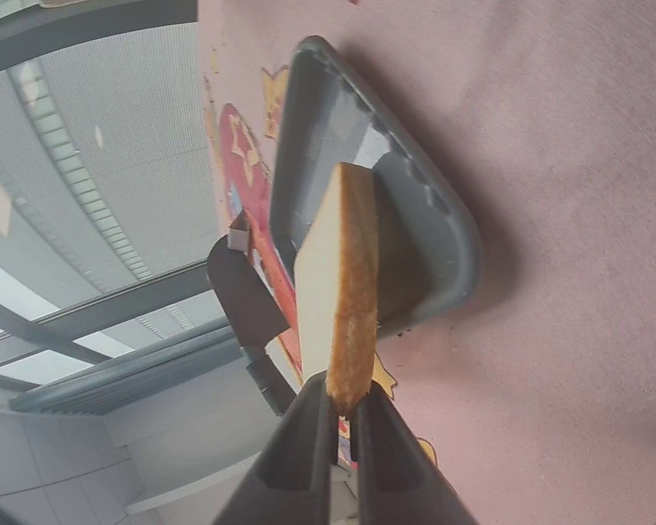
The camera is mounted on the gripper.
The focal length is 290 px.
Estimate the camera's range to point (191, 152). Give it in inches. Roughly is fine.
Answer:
The depth is 37 inches.
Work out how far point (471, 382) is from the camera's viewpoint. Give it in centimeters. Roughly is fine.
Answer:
I'd say 10 centimeters.
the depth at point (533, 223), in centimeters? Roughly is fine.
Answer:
The depth is 6 centimeters.
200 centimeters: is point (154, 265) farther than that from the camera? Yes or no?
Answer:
No.
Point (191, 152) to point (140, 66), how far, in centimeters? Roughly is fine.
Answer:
Close to 38 centimeters.
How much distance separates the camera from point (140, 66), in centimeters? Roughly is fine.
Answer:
Point (140, 66) sits about 58 centimeters away.
